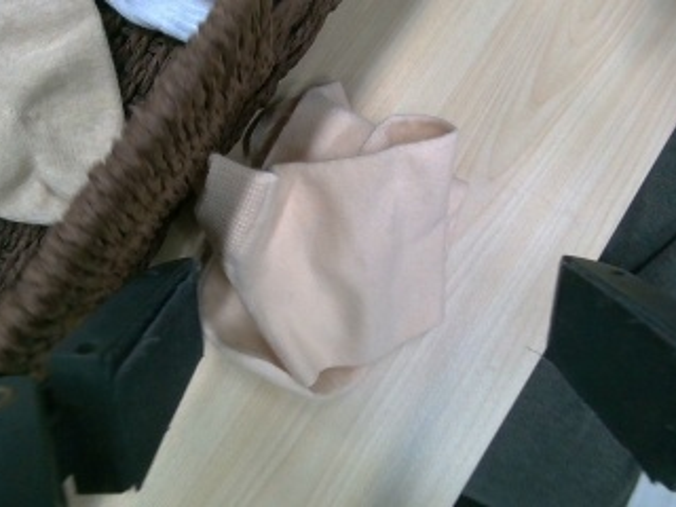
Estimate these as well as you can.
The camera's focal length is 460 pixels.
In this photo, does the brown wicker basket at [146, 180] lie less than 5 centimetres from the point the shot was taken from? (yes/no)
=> No
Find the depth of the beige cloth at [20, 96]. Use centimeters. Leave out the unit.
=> 16
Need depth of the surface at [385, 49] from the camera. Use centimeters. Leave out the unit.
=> 20
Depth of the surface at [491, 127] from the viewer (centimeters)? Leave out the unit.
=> 21
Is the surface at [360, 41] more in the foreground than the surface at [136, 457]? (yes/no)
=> No
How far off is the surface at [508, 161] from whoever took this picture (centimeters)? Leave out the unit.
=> 21
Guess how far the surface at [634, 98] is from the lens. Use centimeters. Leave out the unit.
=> 23
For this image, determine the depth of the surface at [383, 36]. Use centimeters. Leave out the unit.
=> 20
